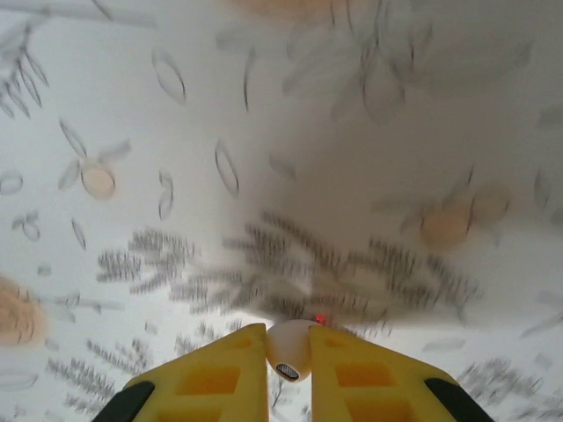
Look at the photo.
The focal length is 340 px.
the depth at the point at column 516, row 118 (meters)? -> 0.074 m
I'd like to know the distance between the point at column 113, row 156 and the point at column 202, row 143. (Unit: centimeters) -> 2.4 cm
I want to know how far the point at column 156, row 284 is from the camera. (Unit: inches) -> 4.0 in
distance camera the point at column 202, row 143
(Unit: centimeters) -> 8.3 cm
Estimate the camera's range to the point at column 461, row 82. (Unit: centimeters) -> 7.3 cm
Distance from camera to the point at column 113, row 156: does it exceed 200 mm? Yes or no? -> no
